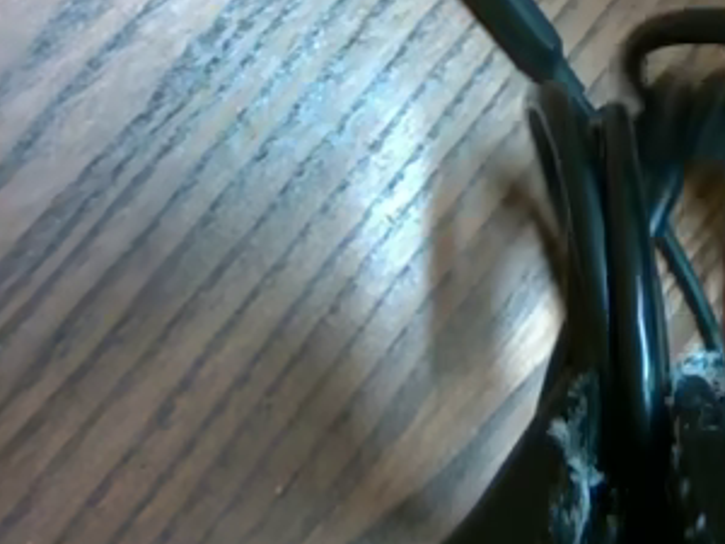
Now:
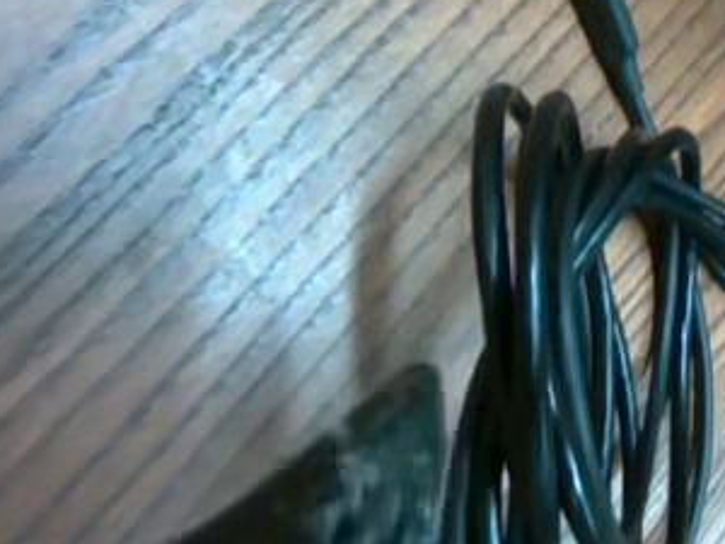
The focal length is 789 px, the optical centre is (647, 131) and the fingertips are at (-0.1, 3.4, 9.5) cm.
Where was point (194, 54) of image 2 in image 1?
[184, 35]
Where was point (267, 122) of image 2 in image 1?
[268, 100]
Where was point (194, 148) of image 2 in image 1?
[194, 134]
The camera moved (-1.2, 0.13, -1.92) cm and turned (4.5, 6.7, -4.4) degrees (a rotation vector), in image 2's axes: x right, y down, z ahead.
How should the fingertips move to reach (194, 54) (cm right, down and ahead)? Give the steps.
Match in image 1: (184, 35)
Lens distortion: small
With the camera's turn undone = (184, 35) rotated by (-4.5, -6.7, 4.4) degrees = (62, 51)
Parallax in x = 62 − 194 = -132 px
Pixels from centre = 62 − 647 = -585 px
Depth = (focal length × move right − pixels from centre × move ahead) ÷ parallax = (789 × (-1.2) − (-585) × (-1.92)) ÷ (-132) = (-946.8 − 1123.2) ÷ (-132) = -2070 ÷ (-132) = 15.7 cm
Right of the camera = (x − centre x) × depth ÷ focal length = (194 − 647) × 15.7 ÷ 789 = -9.0 cm
Down from the camera = (y − centre y) × depth ÷ focal length = (54 − 131) × 15.7 ÷ 789 = -1.5 cm
Offset = (right, down, depth) − fingertips = (-9.0, -1.5, 15.7) − (-0.1, 3.4, 9.5) = (-8.9, -4.9, 6.2) cm
Between the fingers? no
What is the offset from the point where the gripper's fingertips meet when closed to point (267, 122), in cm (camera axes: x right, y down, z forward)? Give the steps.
Match in image 1: (268, 100)
Lens distortion: small
With the camera's turn undone = (268, 100) rotated by (-4.5, -6.7, 4.4) degrees = (149, 127)
Parallax in x = 149 − 267 = -118 px
Pixels from centre = 149 − 647 = -498 px
Depth = (focal length × move right − pixels from centre × move ahead) ÷ parallax = (789 × (-1.2) − (-498) × (-1.92)) ÷ (-118) = (-946.8 − 956.16) ÷ (-118) = -1902.96 ÷ (-118) = 16.1 cm
Right of the camera = (x − centre x) × depth ÷ focal length = (267 − 647) × 16.1 ÷ 789 = -7.8 cm
Down from the camera = (y − centre y) × depth ÷ focal length = (122 − 131) × 16.1 ÷ 789 = -0.2 cm
Offset = (right, down, depth) − fingertips = (-7.8, -0.2, 16.1) − (-0.1, 3.4, 9.5) = (-7.7, -3.6, 6.6) cm
Between the fingers? no
